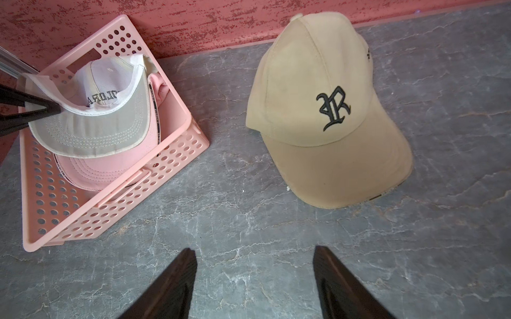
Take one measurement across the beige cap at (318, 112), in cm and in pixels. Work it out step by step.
True size: about 21.1 cm
Edge pixels: (283, 29), (356, 203)
Size in the image = sqrt((356 - 283)^2 + (203 - 29)^2) = 189 px
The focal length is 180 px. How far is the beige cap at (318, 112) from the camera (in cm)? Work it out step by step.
Distance from the camera = focal length * true size / size in the image = 180 * 21.1 / 189 = 20.1 cm
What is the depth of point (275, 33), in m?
0.386
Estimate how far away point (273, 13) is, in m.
0.353
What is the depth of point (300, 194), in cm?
24.1
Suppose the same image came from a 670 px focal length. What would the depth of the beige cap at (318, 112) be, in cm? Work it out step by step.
Distance from the camera = focal length * true size / size in the image = 670 * 21.1 / 189 = 74.8 cm
